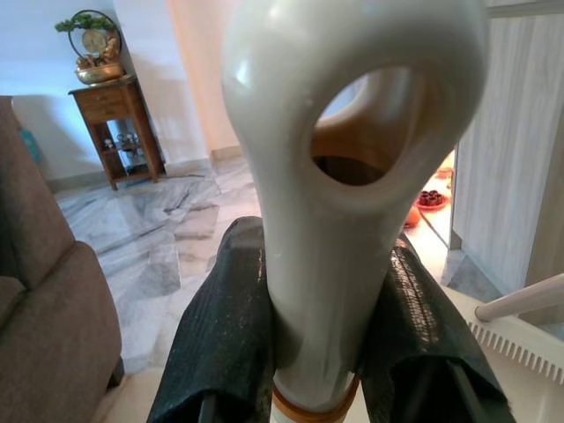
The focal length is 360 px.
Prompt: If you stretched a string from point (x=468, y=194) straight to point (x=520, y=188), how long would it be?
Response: 0.259m.

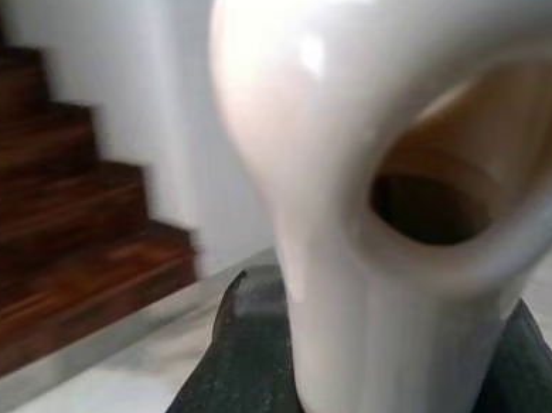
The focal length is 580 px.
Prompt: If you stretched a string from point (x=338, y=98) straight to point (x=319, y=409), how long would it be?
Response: 0.033m.

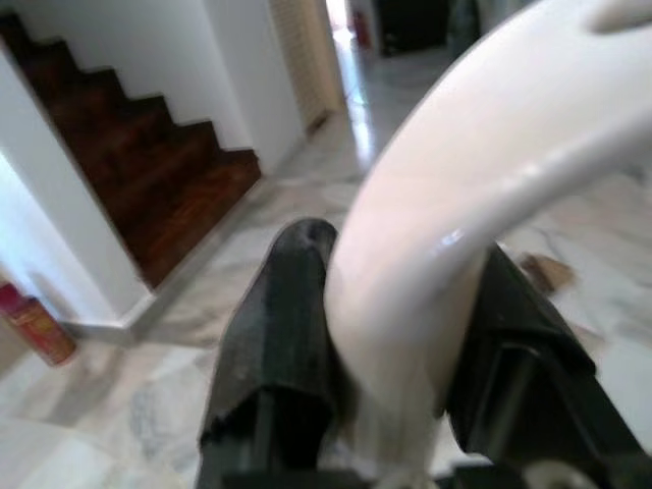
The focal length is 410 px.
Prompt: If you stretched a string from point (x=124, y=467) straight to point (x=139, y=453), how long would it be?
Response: 0.037m.

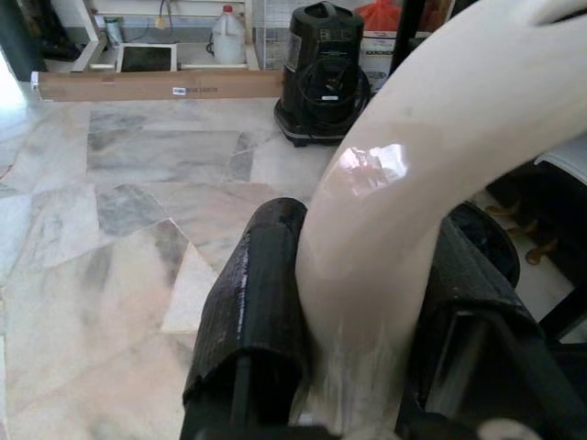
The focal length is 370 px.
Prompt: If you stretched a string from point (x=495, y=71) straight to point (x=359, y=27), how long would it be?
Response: 1.205m.

